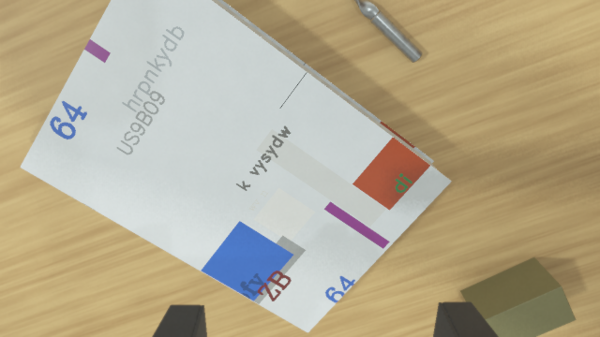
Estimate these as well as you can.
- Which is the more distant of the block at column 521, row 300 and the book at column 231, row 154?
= block
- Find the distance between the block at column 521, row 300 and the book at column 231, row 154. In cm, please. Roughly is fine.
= 20
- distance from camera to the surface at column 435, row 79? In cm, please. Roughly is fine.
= 24
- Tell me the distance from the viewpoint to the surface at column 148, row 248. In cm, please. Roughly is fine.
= 28
